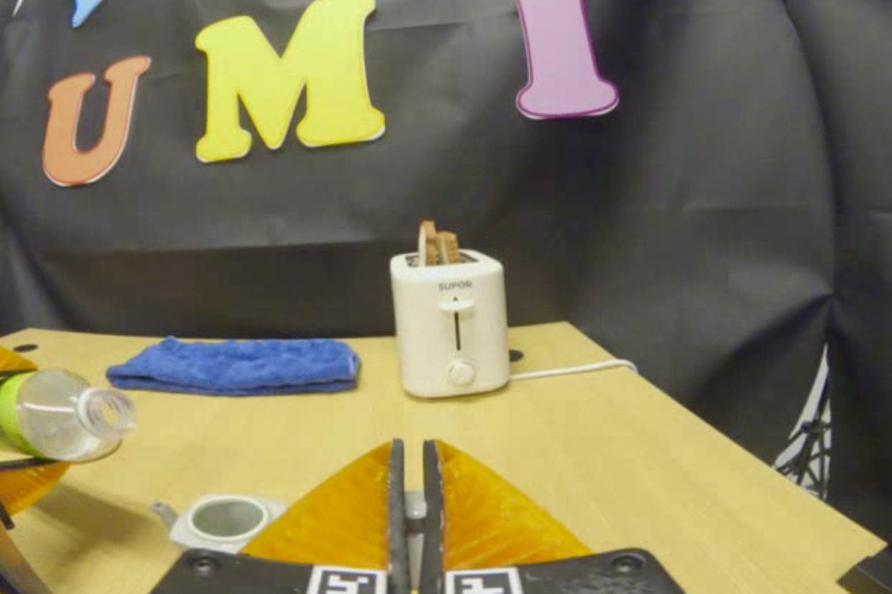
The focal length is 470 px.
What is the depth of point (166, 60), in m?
0.784
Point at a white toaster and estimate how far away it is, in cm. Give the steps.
Pixel: (449, 321)
Edge pixels: (395, 327), (505, 318)
Apparent size = sqrt((505 - 395)^2 + (327 - 318)^2) = 110 px
Physical size ≈ 12.4 cm
Depth = focal length * physical size / apparent size = 470 * 12.4 / 110 = 53.0 cm
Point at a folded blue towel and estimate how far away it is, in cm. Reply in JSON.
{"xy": [234, 365], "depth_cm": 57.5}
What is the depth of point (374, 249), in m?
0.737
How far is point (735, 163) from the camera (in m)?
0.602
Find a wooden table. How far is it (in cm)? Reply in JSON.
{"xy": [648, 490], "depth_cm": 27.3}
